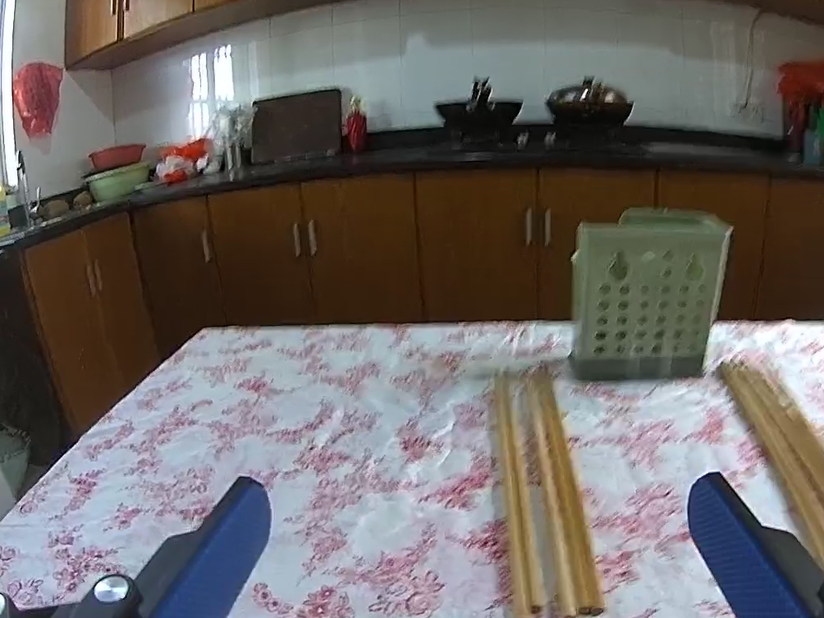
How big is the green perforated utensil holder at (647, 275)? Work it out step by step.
Real span ≈ 15.7 cm
Opposite edges: (649, 378), (652, 209)
Span in the image = √((652 − 649)² + (378 − 209)²) = 169 px
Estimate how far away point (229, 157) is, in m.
1.917
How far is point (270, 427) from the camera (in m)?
0.391
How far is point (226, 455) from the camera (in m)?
0.351
